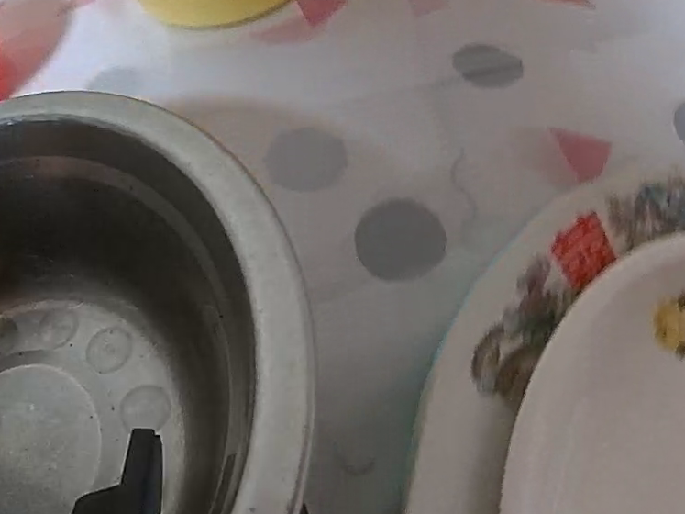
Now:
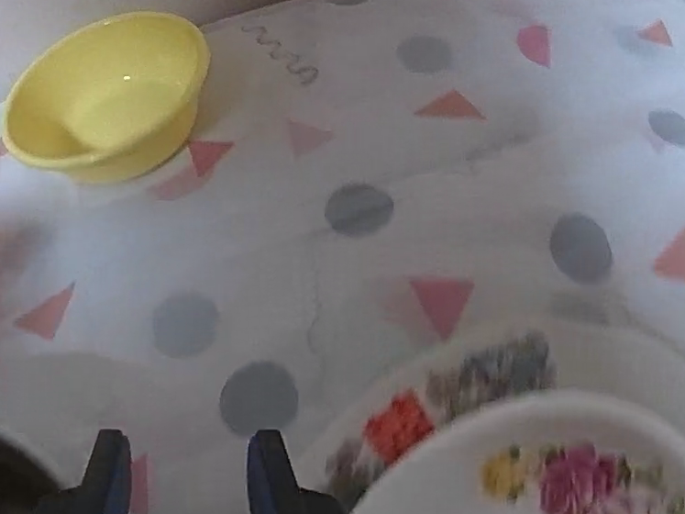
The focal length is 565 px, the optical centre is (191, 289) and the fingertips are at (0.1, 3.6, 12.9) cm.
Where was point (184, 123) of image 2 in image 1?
out of view
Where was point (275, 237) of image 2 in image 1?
[402, 83]
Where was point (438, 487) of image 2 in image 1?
[623, 334]
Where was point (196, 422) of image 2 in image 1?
[329, 260]
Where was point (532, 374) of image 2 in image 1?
out of view
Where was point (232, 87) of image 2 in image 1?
out of view
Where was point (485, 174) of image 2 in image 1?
[604, 54]
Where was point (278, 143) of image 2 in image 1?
[394, 4]
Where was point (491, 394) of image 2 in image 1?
[663, 229]
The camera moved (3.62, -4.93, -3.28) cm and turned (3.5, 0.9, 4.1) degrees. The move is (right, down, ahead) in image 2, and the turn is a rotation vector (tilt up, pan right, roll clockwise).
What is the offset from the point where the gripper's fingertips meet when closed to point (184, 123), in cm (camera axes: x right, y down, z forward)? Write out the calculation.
Match in image 1: out of view, so can't triangulate
Estimated depth ≈ 24.9 cm
Right of the camera ≈ -0.3 cm
Down from the camera ≈ -7.6 cm
From the fingertips = (right, down, depth) − fingertips = (-0.3, -7.6, 24.9) − (0.1, 3.6, 12.9) = (-0.4, -11.2, 12.0) cm
Would closing now pinch that exact spot? no
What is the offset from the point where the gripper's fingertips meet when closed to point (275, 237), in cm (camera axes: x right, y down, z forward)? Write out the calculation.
Match in image 1: (402, 83)
Lens distortion: too large to triangulate
Estimated depth ≈ 22.9 cm
Right of the camera = (x − centre x) × depth / focal length = (275 − 191) × 22.9 / 565 = 3.4 cm
Down from the camera = (y − centre y) × depth / focal length = (237 − 289) × 22.9 / 565 = -2.1 cm
From the fingertips = (right, down, depth) − fingertips = (3.4, -2.1, 22.9) − (0.1, 3.6, 12.9) = (3.3, -5.7, 10.0) cm
Would closing now pinch that exact spot? no
